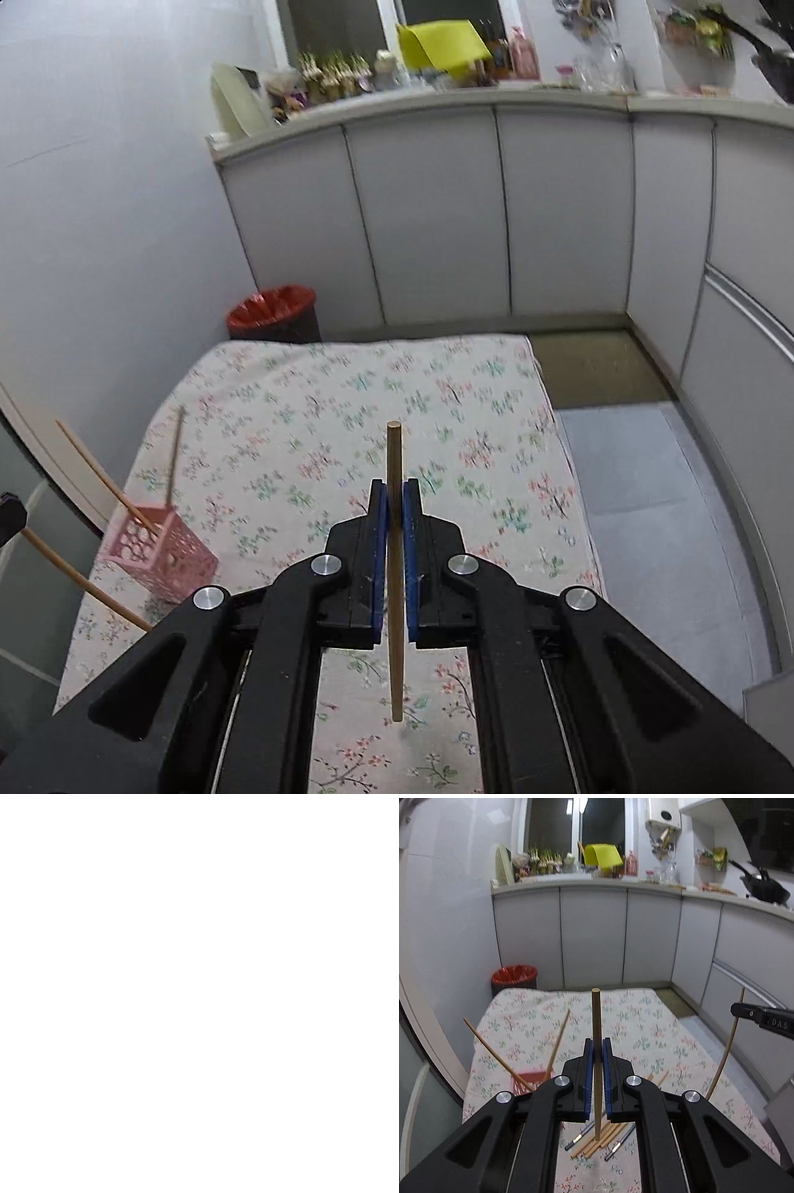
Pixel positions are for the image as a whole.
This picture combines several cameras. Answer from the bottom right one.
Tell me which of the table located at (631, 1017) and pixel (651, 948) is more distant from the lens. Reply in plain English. Seen from the camera, of the table located at (631, 1017) and pixel (651, 948) the further one is pixel (651, 948).
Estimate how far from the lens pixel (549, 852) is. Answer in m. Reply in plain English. The distance between the lens and pixel (549, 852) is 1.226 meters.
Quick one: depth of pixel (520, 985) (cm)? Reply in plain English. In camera coordinates, pixel (520, 985) has a depth of 84.5 centimeters.
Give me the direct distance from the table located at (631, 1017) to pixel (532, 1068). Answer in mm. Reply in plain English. As the crow flies, the table located at (631, 1017) to pixel (532, 1068) is 334 millimeters.
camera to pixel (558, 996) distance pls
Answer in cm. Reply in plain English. The depth of pixel (558, 996) is 66.4 centimeters.
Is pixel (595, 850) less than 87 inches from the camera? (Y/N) Y
